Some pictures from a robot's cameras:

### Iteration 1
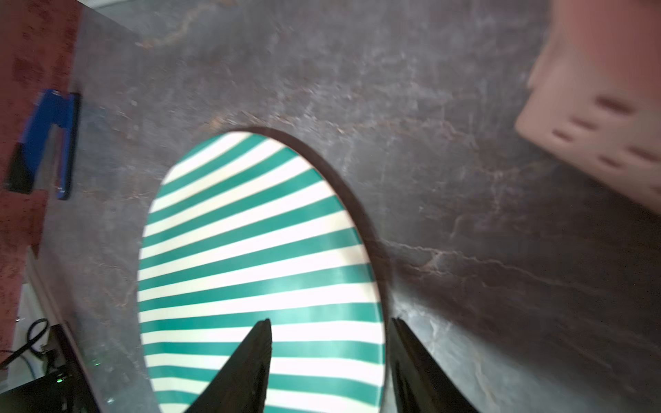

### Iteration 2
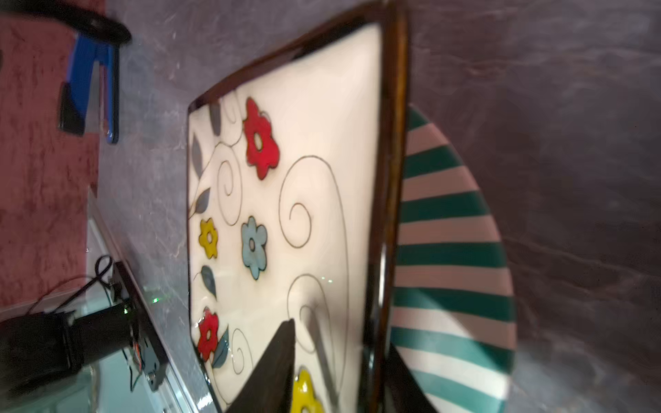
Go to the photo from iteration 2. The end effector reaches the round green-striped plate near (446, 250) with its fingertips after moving 5 cm to the right, 2 cm up and 2 cm forward.
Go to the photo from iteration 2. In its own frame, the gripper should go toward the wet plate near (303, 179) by 1 cm to the left and 5 cm up.
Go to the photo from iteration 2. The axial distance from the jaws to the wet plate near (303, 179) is 4 cm.
